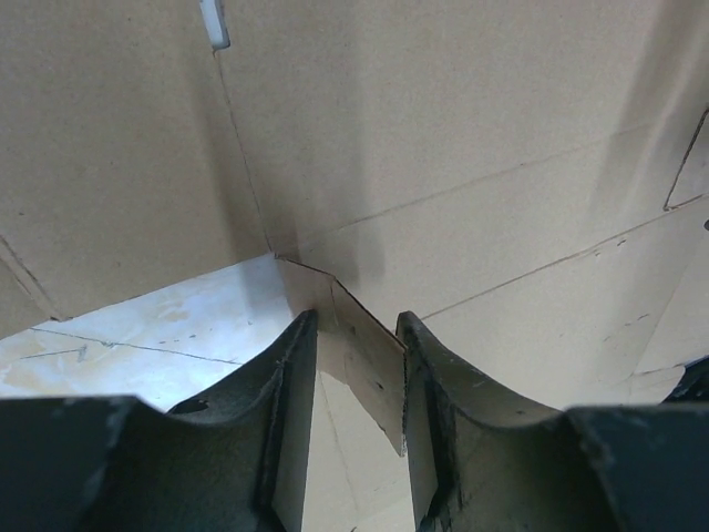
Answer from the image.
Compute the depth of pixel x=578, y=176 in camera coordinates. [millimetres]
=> 181 millimetres
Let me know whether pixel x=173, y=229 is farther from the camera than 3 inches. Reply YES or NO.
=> YES
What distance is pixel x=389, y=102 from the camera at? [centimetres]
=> 12.5 centimetres
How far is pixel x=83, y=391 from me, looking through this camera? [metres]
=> 0.139 metres
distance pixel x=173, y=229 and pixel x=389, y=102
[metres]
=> 0.071 metres
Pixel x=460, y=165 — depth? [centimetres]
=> 15.0 centimetres
